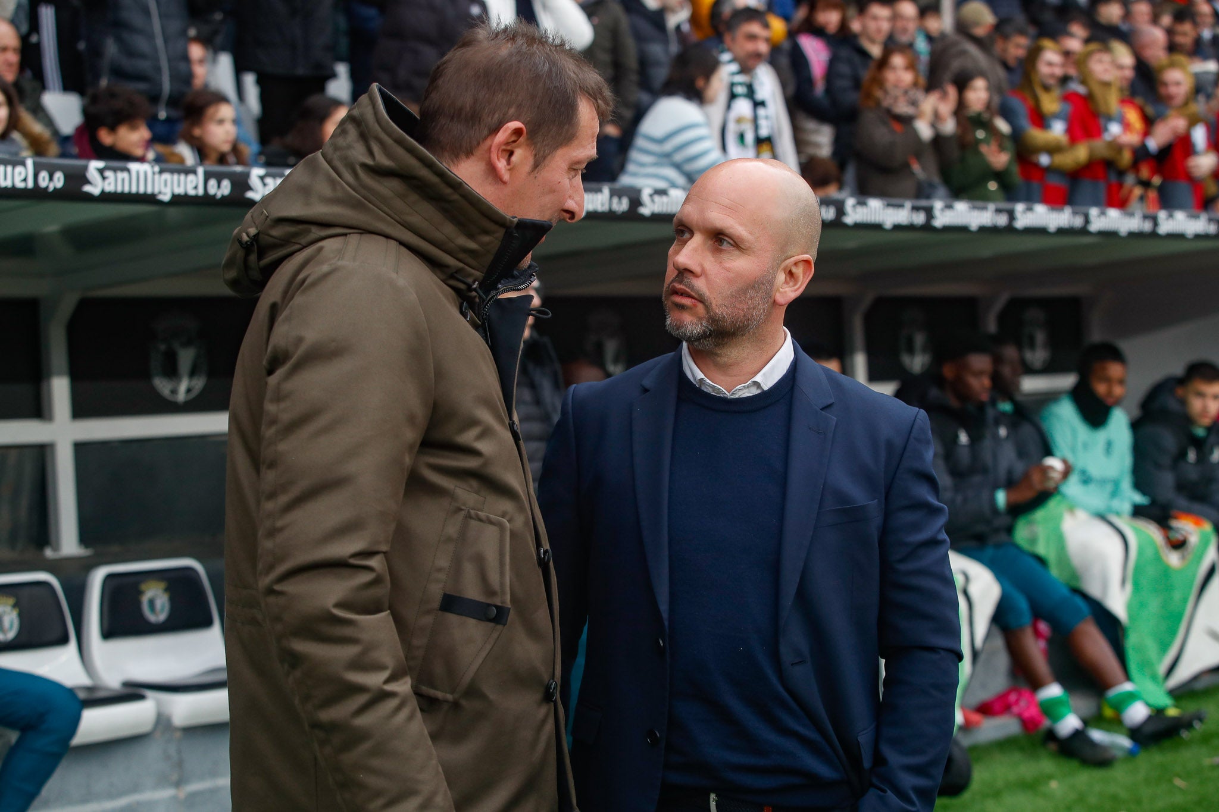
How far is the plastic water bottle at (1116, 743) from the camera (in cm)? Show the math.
Edge pixels: (1094, 727), (1135, 755)
Actual size: about 21.6 cm
Size in the image = sqrt((1135 - 1094)^2 + (755 - 727)^2) = 50 px
Focal length: about 1230 px
Depth = focal length * actual size / size in the image = 1230 * 21.6 / 50 = 531.4 cm
